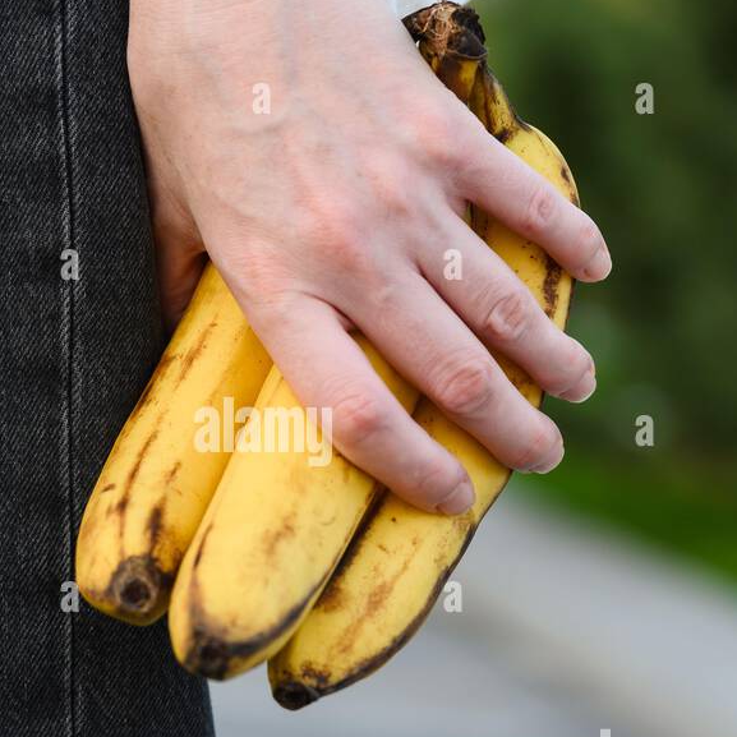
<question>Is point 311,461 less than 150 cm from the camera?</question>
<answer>yes</answer>
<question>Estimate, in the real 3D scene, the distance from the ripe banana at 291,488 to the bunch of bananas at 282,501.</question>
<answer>0.4 cm or so.</answer>
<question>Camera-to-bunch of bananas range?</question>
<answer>That's 80.6 cm.</answer>
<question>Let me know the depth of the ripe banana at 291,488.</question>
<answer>The camera is 80.8 cm from the ripe banana at 291,488.</answer>
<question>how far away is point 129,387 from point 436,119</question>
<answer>I'd say 11.6 cm.</answer>
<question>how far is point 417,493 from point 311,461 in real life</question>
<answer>Somewhere around 3.2 cm.</answer>
